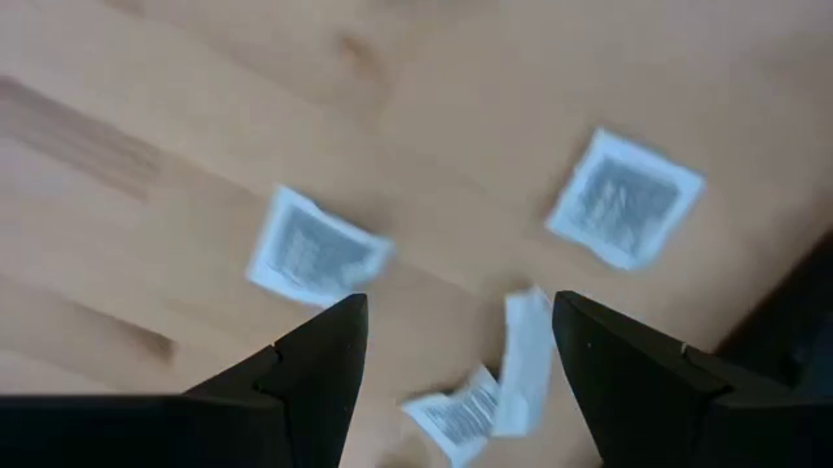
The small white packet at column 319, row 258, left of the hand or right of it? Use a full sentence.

It's left for the small white packet at column 319, row 258.

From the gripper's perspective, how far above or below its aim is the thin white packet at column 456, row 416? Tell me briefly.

Target offset 126 millimetres down.

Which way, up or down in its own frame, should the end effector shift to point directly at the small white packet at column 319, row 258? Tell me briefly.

The gripper should go down.

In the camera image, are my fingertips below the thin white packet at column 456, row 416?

No.

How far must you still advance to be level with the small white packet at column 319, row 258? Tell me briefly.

That'd be 82 millimetres.

